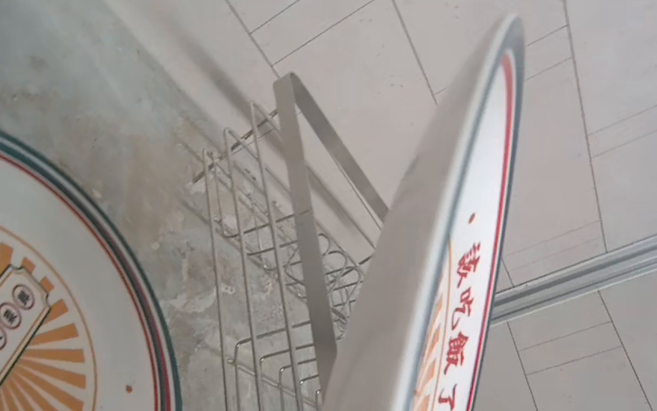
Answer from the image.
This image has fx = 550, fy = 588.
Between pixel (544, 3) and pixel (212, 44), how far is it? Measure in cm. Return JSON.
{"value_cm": 30.6}
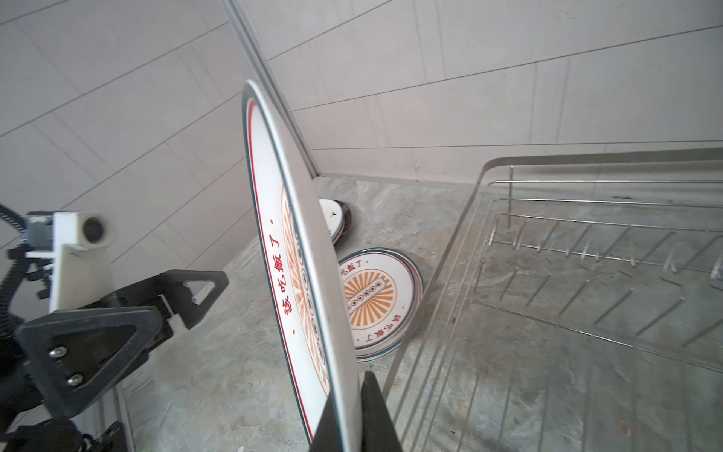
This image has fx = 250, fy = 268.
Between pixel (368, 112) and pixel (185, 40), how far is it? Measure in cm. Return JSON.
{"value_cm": 46.0}
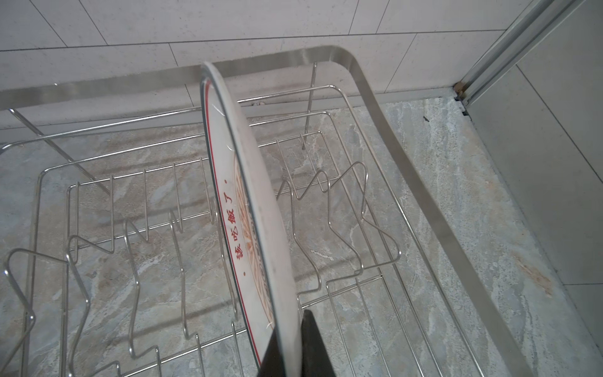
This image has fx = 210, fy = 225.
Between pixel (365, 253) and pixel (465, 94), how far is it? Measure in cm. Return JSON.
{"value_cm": 34.6}
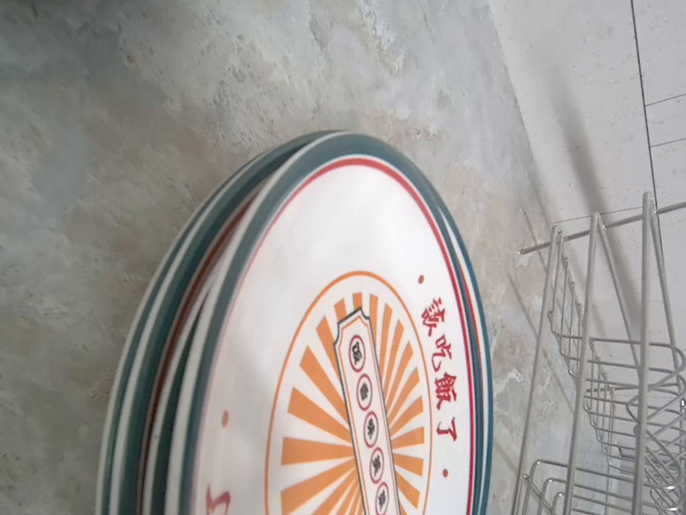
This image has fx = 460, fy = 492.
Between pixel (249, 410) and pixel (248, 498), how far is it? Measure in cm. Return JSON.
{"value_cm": 2.0}
